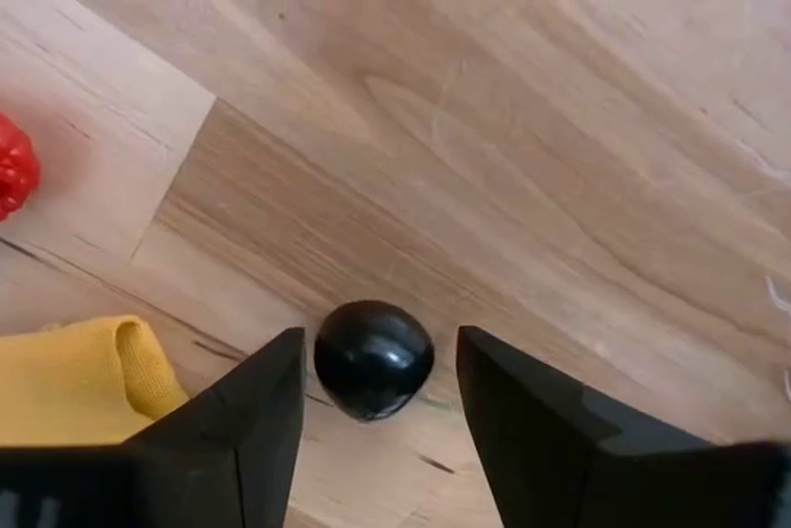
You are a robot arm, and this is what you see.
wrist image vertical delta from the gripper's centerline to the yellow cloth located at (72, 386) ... 0.5 centimetres down.
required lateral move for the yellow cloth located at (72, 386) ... Left.
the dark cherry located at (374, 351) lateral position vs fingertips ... 0.3 centimetres left.
